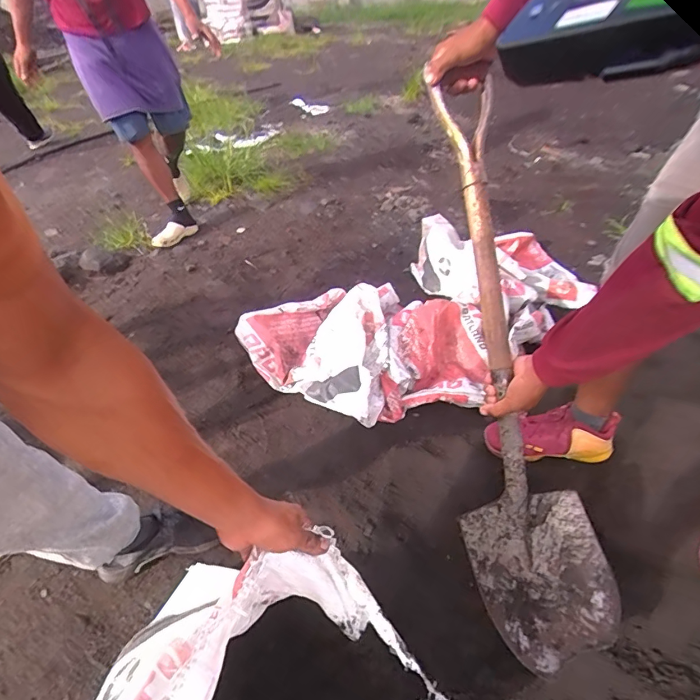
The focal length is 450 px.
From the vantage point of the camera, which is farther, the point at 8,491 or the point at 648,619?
the point at 648,619

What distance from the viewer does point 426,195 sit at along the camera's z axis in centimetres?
247.6

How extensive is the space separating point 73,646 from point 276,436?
538mm

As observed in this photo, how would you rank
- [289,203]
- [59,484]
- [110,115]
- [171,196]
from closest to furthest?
1. [59,484]
2. [110,115]
3. [171,196]
4. [289,203]

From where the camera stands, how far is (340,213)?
2.258m

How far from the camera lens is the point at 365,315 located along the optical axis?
120.5 cm

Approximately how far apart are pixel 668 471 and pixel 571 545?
1.271 feet

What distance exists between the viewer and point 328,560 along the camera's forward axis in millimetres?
526

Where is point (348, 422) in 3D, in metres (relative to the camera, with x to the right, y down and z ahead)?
(-0.004, 0.182, 1.133)

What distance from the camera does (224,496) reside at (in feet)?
1.371

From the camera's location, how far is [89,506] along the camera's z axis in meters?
0.713

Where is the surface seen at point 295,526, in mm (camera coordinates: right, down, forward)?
(-57, 188, 477)

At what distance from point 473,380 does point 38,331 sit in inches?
41.96

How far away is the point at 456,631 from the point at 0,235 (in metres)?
0.841

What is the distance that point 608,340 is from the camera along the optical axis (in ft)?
1.880

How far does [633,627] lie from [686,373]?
2.241 ft

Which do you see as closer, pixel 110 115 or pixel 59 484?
pixel 59 484

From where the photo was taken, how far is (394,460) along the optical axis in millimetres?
989

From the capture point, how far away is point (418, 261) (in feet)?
5.523

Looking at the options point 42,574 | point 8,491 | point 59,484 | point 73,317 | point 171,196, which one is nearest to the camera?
point 73,317

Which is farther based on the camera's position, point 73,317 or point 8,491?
point 8,491

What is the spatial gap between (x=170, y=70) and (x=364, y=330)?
1.710 meters

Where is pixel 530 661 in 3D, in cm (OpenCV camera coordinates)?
(26.7, 46.1, 66.4)
